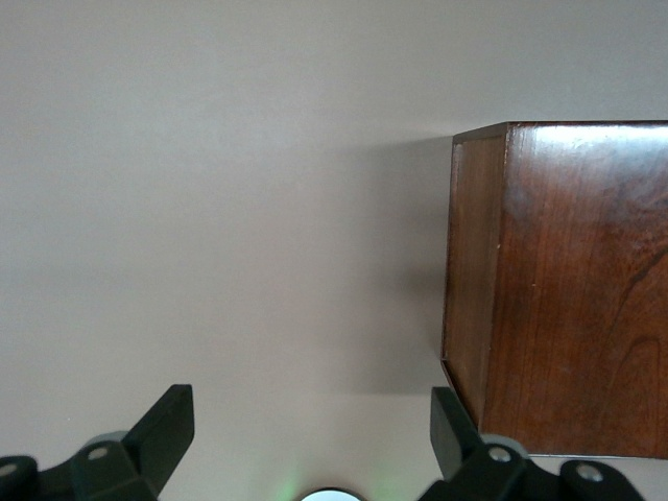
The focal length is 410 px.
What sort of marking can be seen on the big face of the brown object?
It has a streaky wood grain with darker curving lines.

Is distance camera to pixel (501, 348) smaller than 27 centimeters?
No

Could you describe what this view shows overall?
A glossy reddish-brown wooden block or box sits at the right on a plain pale surface. Two black gripper fingers with metal screws reach in from the bottom corners, and part of a bright rounded object peeks in between them at the bottom edge.

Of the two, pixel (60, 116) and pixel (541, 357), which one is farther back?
Pixel (60, 116)

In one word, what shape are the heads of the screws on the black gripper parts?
Round

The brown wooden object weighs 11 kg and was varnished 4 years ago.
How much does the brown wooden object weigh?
11 kg

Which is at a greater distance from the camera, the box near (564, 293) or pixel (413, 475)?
Pixel (413, 475)

